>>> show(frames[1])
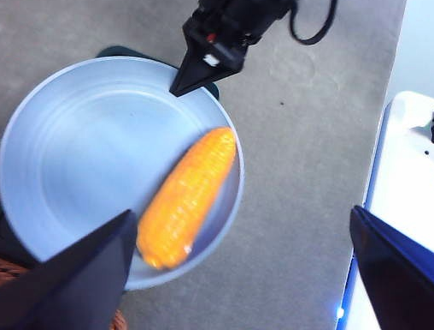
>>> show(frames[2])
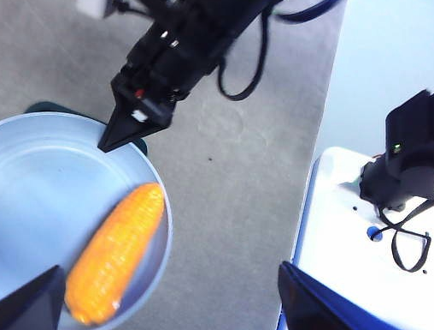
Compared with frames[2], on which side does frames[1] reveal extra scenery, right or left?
Left.

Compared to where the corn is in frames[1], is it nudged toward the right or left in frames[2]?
Left.

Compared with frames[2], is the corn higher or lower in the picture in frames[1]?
Higher.

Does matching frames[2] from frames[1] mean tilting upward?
Yes.

